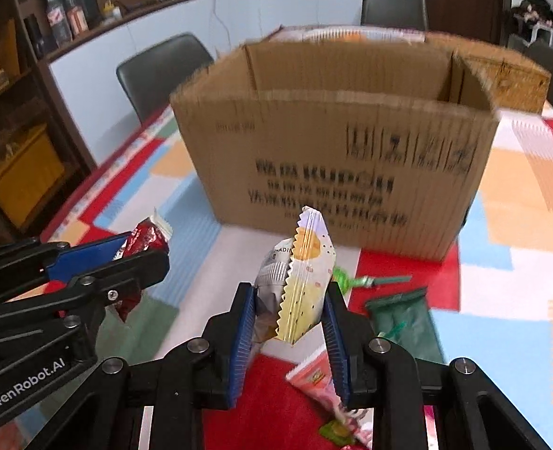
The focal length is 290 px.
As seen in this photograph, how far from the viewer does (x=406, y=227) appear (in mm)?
211

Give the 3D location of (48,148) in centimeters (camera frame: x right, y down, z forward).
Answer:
(-90.0, -28.6, 85.0)

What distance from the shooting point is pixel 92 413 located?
0.162 ft

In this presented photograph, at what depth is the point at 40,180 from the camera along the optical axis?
85.3 centimetres

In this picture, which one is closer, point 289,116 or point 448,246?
point 289,116

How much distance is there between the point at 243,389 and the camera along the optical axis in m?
0.194

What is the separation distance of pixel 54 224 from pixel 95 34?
2.770 ft

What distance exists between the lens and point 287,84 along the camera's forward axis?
0.991 ft

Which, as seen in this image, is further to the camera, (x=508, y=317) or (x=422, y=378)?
(x=508, y=317)

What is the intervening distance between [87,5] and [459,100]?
1.573 metres

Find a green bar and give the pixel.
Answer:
[406,319]

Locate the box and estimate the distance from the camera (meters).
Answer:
(340,152), 0.181 meters

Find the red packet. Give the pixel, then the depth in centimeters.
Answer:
[142,239], 13.4 centimeters

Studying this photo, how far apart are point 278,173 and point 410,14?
163.2 centimetres

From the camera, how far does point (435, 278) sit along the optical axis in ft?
0.736

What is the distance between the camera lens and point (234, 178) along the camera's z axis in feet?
0.788

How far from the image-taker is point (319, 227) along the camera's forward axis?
115 millimetres

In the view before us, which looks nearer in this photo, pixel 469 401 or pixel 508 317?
pixel 469 401

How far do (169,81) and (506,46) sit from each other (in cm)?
230.0

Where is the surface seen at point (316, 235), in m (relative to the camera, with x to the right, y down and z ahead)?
(0.016, 0.004, 0.112)
